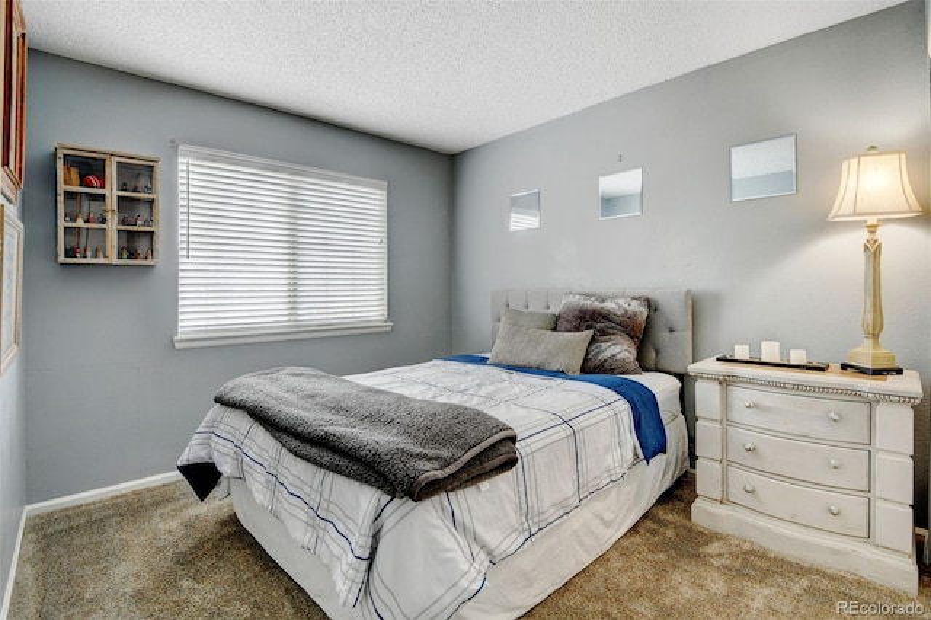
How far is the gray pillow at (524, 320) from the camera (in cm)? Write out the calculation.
Edges: (499, 316), (556, 321)
Physical size: about 38.1 cm
Size in the image = sqrt((556 - 499)^2 + (321 - 316)^2) = 57 px
Focal length: about 460 px
Distance from the camera = focal length * physical size / size in the image = 460 * 38.1 / 57 = 307.5 cm
